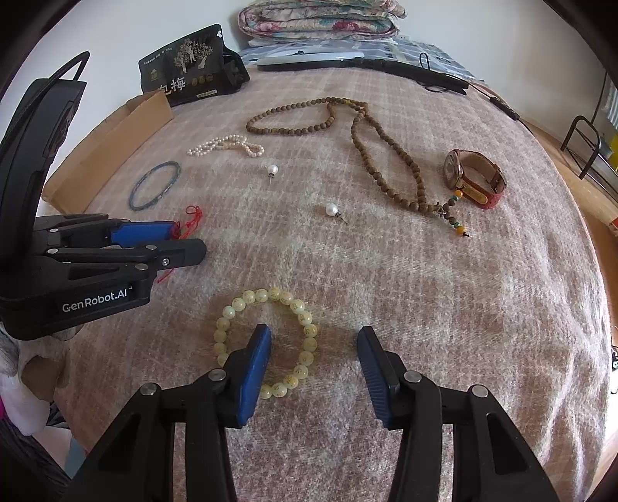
### what is distance of point (305, 269) to the camera
In mm, please. Format: JSON
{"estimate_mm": 140}

### What's the z-distance of point (471, 416) from the camera, in mm? Format: JSON
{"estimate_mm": 52}

### Relative to the camera, is point (466, 363) farther off than point (373, 172)? Format: JSON
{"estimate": false}

### Find the depth of point (434, 103). In mm, please. Format: JSON
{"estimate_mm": 243}

### what depth is point (299, 424) at
In mm, please. Format: JSON
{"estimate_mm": 100}

### Point (354, 384) is how far from the camera, in mm? Format: JSON
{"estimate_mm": 107}

### From point (471, 416), how far is point (354, 384), in mm? Format: JSON
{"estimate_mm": 63}

### how far between point (305, 269) and point (299, 424)
In mm, please. Format: JSON
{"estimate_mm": 86}

